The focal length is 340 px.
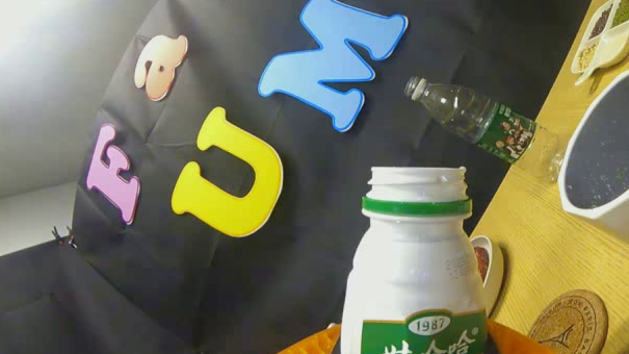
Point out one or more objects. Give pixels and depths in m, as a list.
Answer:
- coaster (570, 328): 0.148 m
- bottle (415, 322): 0.091 m

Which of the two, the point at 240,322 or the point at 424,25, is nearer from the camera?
the point at 424,25

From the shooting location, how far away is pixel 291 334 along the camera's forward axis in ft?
2.66

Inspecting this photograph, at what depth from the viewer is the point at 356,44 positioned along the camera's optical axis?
76.9 centimetres

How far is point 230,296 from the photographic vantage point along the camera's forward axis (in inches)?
34.15

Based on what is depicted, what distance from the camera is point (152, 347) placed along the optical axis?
82.7 cm

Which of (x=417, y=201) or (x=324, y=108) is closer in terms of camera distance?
(x=417, y=201)

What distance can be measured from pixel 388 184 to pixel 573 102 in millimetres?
449

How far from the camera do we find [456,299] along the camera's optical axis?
3.65 inches

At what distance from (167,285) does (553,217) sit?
102.5 cm

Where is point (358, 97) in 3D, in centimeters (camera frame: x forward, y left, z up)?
(76.4, -9.3, 21.0)

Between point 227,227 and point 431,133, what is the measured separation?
572 millimetres

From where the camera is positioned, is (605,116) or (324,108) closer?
(605,116)

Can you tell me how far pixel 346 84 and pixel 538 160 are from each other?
0.55m

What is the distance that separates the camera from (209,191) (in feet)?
2.91

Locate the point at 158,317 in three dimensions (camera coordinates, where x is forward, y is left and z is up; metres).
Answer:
(0.963, 0.560, -0.500)

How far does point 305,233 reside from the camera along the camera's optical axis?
2.618 ft

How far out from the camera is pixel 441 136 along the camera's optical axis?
0.70 metres
